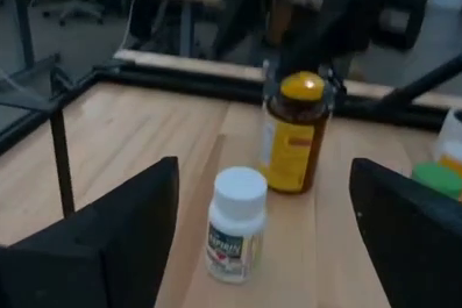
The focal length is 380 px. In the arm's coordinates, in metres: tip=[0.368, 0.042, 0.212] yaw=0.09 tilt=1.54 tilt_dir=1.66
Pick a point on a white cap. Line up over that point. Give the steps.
White cap: pixel (239, 183)
Going straight down, the gripper lands: below the image
Gap right in the image ≈ 0.001 m
Gap up in the image ≈ 0.172 m
Image right, in the arm's axes = (cos(yaw), sin(yaw)) = (cos(0.09), sin(0.09)) = (0.996, 0.090)
Image up, in the arm's axes = (-sin(yaw), cos(yaw)) = (-0.090, 0.996)
Move = gap right × image right + gap up × image up = 0.001 × (0.996, 0.090) + 0.172 × (-0.090, 0.996) = (-0.014, 0.171) m
Goal = tip + move = (0.368, 0.042) + (-0.014, 0.171) = (0.354, 0.213) m
Length of the move = √((-0.014)² + 0.171²) = 0.172 m
Lined up already (within 0.02 m)? 0.172 ≥ 0.02, so no
